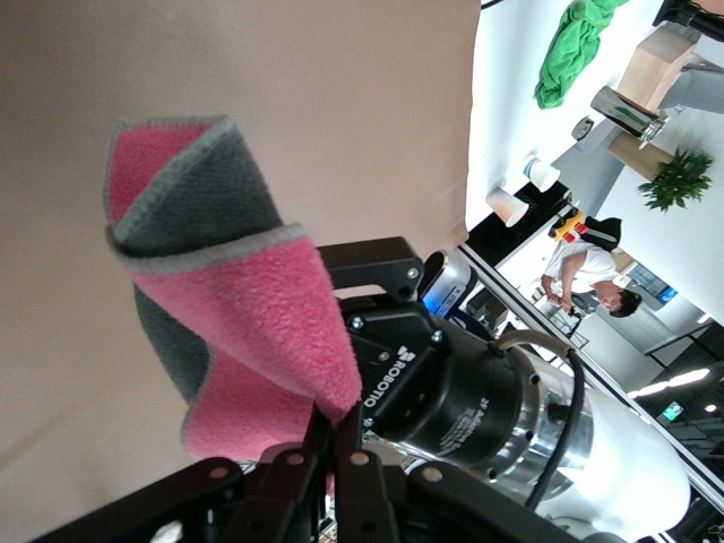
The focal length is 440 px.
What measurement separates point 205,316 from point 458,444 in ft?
0.500

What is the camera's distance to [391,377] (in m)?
0.222

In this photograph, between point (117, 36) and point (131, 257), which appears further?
point (117, 36)

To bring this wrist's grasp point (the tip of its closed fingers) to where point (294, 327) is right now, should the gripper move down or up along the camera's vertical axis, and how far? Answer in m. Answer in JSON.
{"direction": "up", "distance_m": 0.047}

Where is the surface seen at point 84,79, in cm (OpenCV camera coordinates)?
(-22.7, -15.9, 35.0)

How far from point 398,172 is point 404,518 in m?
0.708

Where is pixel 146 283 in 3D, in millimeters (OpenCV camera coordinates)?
(-61, 2, 121)

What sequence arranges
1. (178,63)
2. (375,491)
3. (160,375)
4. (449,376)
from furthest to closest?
(160,375)
(178,63)
(449,376)
(375,491)

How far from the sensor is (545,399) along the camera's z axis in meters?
0.234

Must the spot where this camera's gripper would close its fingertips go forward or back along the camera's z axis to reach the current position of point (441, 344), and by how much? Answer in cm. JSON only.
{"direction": "forward", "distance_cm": 6.1}

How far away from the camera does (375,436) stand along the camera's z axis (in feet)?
0.757

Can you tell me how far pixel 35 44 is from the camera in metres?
0.316

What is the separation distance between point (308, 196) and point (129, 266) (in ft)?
1.789

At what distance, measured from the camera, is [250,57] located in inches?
17.03

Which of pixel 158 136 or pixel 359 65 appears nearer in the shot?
pixel 158 136

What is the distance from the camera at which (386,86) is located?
23.36 inches

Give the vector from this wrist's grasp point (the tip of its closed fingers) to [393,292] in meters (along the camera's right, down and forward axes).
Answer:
(0.024, -0.054, 0.056)

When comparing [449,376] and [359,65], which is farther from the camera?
[359,65]

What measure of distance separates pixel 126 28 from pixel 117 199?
302 mm

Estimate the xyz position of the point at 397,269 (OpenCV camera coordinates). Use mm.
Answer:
(16, -3, 216)

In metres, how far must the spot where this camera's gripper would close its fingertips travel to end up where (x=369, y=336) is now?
0.060

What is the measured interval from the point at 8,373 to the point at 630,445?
2.029ft

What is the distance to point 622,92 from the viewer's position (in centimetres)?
117.4

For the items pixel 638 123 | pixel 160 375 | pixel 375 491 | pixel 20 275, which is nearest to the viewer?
pixel 375 491

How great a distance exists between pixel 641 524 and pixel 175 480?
0.268 metres

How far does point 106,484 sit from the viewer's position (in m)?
0.857

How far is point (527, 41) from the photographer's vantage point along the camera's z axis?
747 mm
